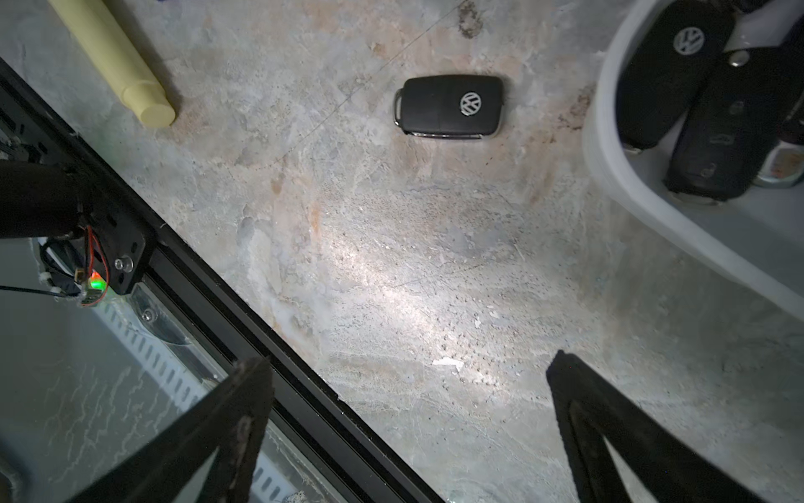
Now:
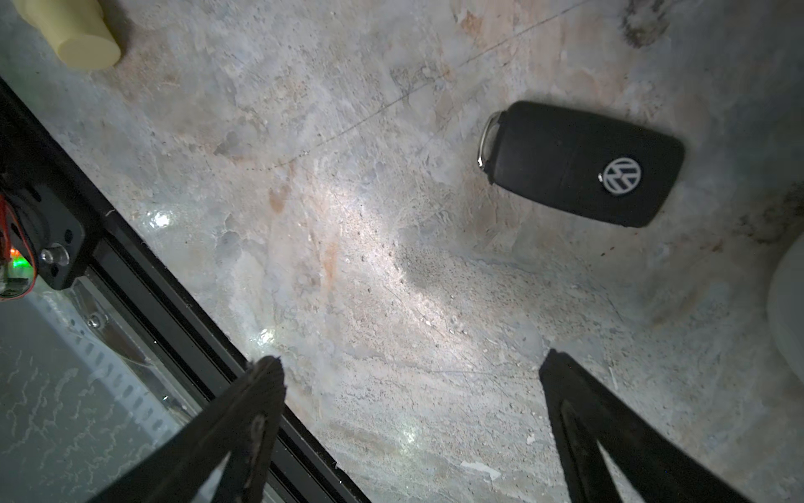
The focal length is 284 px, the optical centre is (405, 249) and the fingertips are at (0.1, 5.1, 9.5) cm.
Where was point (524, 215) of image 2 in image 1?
[433, 151]
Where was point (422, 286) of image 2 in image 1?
[379, 220]
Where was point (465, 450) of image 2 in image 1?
[433, 349]
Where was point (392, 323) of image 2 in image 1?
[363, 255]
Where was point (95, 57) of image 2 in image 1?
[161, 118]
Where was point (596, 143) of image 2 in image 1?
[452, 89]
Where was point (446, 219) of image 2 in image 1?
[386, 167]
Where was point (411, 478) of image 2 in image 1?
[398, 390]
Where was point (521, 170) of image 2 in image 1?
[416, 117]
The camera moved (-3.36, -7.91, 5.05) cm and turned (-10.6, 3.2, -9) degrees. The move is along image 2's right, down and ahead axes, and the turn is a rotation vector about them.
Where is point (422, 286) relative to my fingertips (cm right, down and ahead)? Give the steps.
Match in image 1: (379, 220)
Lens distortion: small
Corrected for the turn = (379, 220) rotated by (10.6, -3.2, 9) degrees = (371, 160)
Disparity in y = 160 - 286 = -126 px
Pixels from centre = 160 - 249 = -89 px
Depth = (focal length × move down - pixels from centre × move ahead) / disparity = (284 × (-7.91) - (-89) × 5.05) / (-126) = (-2246.44 - (-449.45)) / (-126) = -1796.99 / (-126) = 14.3 cm
Right of the camera ≈ 0.9 cm
Down from the camera ≈ 1.7 cm
Offset = (right, down, depth) - fingertips = (0.9, 1.7, 14.3) - (0.1, 5.1, 9.5) = (0.8, -3.4, 4.8) cm
If I closed now, would that point be between the fingertips? no
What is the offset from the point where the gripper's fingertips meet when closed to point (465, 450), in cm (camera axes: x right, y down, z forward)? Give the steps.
Match in image 1: (433, 349)
Lens distortion: small
Corrected for the turn = (433, 349) rotated by (10.6, -3.2, 9) degrees = (405, 295)
Disparity in y = 295 - 450 = -155 px
Pixels from centre = 295 - 249 = 46 px
Depth = (focal length × move down - pixels from centre × move ahead) / disparity = (284 × (-7.91) - 46 × 5.05) / (-155) = (-2246.44 - 232.3) / (-155) = -2478.74 / (-155) = 16.0 cm
Right of the camera ≈ 3.4 cm
Down from the camera ≈ 10.6 cm
Offset = (right, down, depth) - fingertips = (3.4, 10.6, 16.0) - (0.1, 5.1, 9.5) = (3.3, 5.5, 6.5) cm
If I closed now, would that point be between the fingertips? no
